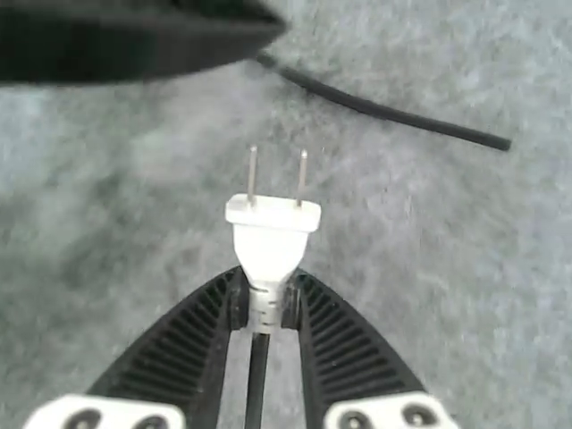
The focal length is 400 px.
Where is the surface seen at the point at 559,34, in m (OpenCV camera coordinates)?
(0.124, -0.085, 0.188)

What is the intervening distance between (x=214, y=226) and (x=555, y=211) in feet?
0.561

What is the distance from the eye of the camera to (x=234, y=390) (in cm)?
19.7

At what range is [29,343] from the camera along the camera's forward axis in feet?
0.589

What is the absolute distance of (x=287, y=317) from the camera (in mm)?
126

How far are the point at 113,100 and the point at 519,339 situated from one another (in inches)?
9.09

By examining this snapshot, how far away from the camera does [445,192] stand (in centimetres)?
19.5

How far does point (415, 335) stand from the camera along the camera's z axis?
20.6 cm

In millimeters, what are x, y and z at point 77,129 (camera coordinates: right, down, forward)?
(-89, -35, 166)

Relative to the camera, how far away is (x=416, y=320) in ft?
0.671

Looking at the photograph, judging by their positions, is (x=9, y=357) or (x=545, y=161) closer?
(x=9, y=357)

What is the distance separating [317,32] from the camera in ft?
0.566

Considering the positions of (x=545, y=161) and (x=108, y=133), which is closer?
(x=108, y=133)

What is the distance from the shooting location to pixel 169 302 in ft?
0.607

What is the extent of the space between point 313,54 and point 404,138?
0.056m

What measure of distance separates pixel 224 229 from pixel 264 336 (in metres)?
0.067
